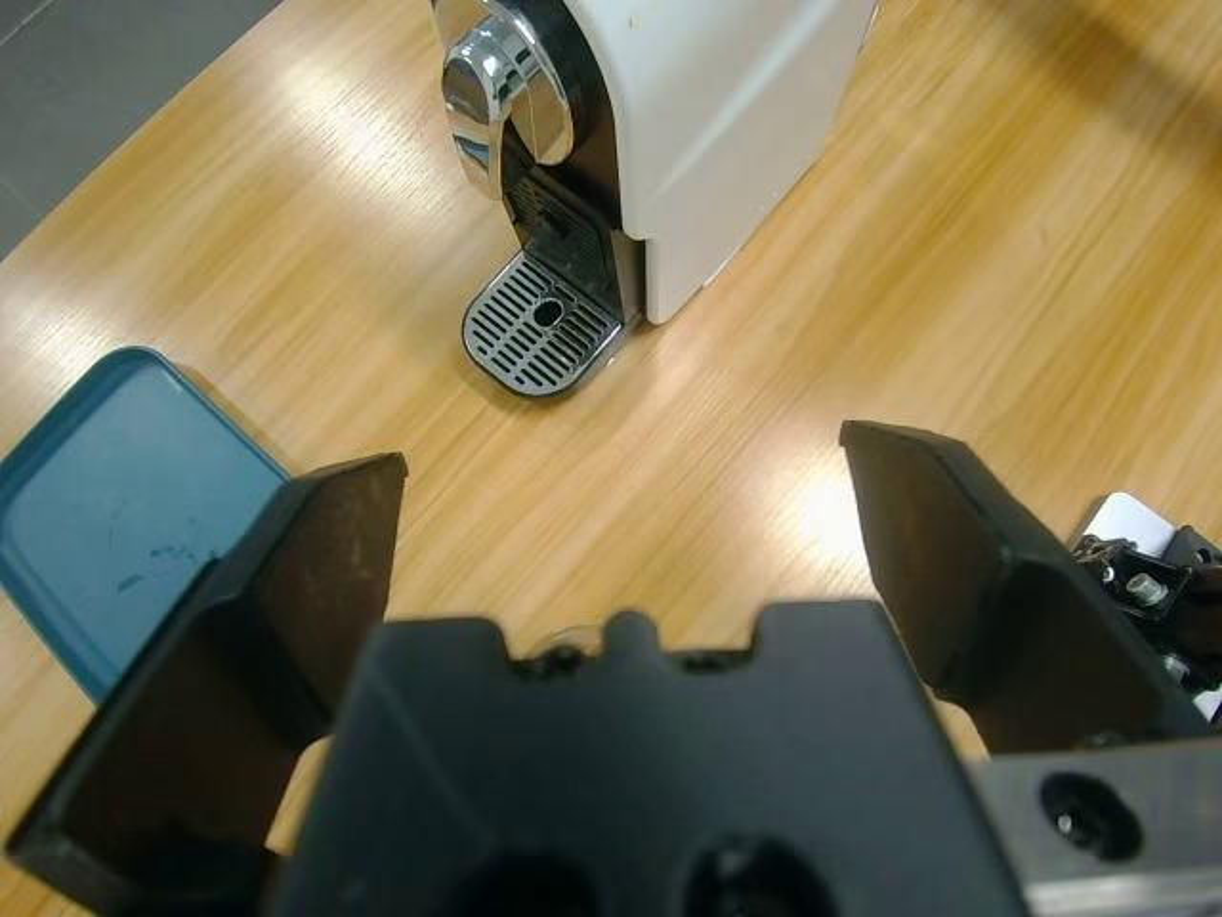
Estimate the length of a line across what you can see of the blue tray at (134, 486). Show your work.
True span ≈ 17.3 cm
Edges: (21, 612), (215, 407)
Span in pixels = sqrt((215 - 21)^2 + (612 - 407)^2) = 282 px
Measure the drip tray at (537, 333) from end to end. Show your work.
True span ≈ 8.4 cm
Edges: (482, 292), (587, 371)
Span in pixels = sqrt((587 - 482)^2 + (371 - 292)^2) = 131 px
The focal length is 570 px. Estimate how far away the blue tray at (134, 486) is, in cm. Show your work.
Depth = focal length * true span / span in pixels = 570 * 17.3 / 282 = 35.0 cm
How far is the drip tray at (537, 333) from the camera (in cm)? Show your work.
Depth = focal length * true span / span in pixels = 570 * 8.4 / 131 = 36.5 cm
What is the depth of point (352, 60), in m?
0.42
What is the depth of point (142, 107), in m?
1.36
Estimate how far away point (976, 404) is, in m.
0.35
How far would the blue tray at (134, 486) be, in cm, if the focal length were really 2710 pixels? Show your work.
Depth = focal length * true span / span in pixels = 2710 * 17.3 / 282 = 166.3 cm
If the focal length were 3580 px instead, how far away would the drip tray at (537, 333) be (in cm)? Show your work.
Depth = focal length * true span / span in pixels = 3580 * 8.4 / 131 = 229.6 cm
